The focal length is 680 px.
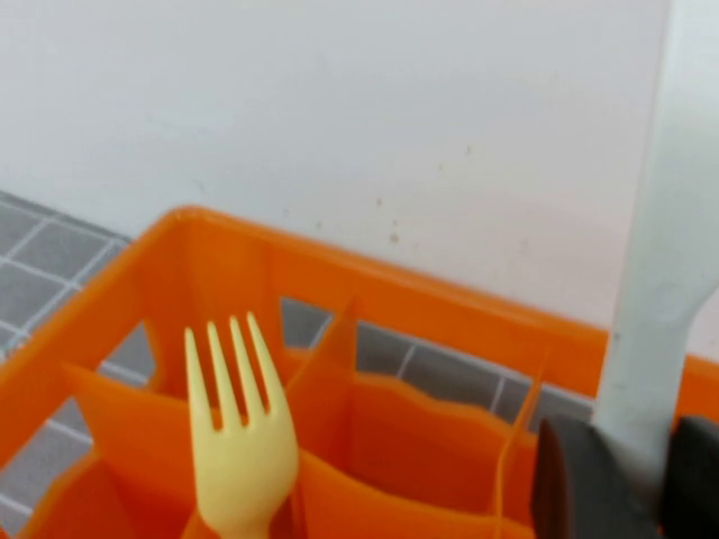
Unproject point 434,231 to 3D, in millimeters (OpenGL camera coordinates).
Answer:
(37, 26, -326)

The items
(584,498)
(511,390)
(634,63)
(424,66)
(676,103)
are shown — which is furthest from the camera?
(511,390)

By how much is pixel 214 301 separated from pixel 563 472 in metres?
0.18

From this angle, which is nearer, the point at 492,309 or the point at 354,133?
the point at 492,309

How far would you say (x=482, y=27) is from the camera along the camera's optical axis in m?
0.25

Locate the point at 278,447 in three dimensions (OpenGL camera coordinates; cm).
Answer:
(-2.2, -4.4, -18.6)

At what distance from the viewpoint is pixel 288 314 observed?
373 mm

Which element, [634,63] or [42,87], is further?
[42,87]

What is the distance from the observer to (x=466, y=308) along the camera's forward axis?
0.21m

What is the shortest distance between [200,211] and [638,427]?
0.524ft

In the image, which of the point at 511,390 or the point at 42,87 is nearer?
the point at 511,390

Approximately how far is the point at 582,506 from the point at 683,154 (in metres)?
0.06

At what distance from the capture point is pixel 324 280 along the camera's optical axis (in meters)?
0.23

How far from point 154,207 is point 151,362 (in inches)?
4.10

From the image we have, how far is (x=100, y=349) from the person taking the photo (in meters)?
0.23

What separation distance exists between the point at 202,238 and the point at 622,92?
158 mm

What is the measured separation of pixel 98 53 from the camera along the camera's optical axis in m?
0.34

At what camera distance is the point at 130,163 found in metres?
0.39

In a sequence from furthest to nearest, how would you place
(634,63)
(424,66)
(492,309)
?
(424,66)
(634,63)
(492,309)

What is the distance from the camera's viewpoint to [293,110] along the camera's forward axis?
31.3 cm

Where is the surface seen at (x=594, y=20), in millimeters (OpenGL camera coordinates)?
(81, 90, -234)

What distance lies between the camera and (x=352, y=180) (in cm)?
32.7
